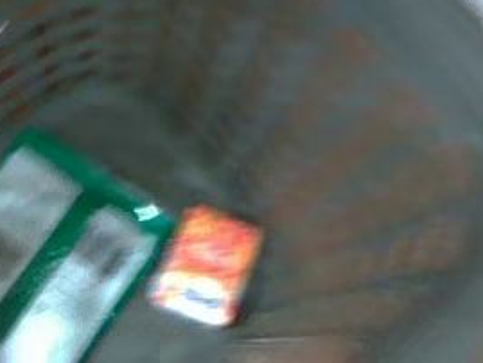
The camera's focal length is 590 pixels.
### Do you know how wide the orange packet @ <209, 261> is? Reply in plain English.
The span of the orange packet @ <209, 261> from edge to edge is 59 mm.

### What's the camera depth reading for the orange packet @ <209, 261>? Reply in plain English.
The scene depth at the orange packet @ <209, 261> is 418 mm.

